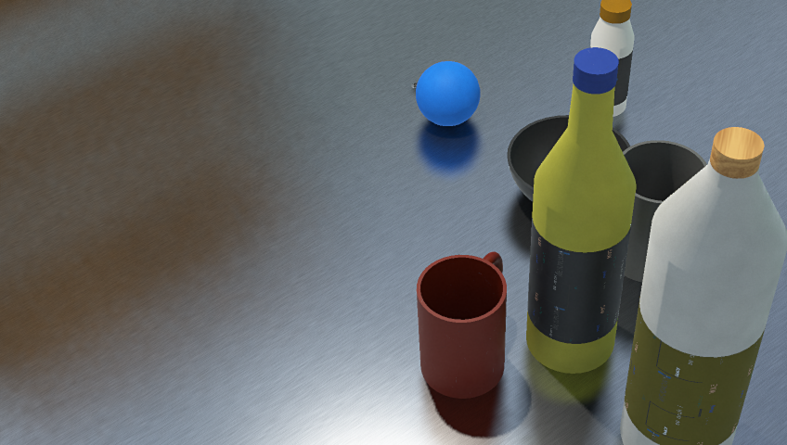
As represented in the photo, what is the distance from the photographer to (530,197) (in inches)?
42.45

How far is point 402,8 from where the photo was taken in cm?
135.5

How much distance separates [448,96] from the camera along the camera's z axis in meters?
1.16

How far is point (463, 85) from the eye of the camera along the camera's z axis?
3.801ft

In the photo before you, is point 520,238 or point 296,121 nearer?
point 520,238

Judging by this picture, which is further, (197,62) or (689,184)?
(197,62)

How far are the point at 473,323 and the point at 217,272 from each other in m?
0.29

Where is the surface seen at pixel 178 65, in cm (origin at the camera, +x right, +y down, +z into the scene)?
(-24.2, -17.7, 130.0)

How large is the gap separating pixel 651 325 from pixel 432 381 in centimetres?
22.6

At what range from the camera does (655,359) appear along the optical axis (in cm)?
81.5

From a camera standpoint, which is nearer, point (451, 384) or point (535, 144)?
point (451, 384)

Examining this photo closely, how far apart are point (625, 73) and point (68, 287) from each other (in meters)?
0.58

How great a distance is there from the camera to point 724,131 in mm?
713

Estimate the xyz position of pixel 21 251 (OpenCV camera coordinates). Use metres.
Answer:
(-0.357, 0.028, 1.106)

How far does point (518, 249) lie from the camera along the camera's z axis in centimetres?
107.6

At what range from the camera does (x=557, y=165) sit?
2.754ft

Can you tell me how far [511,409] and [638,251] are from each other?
18.6cm
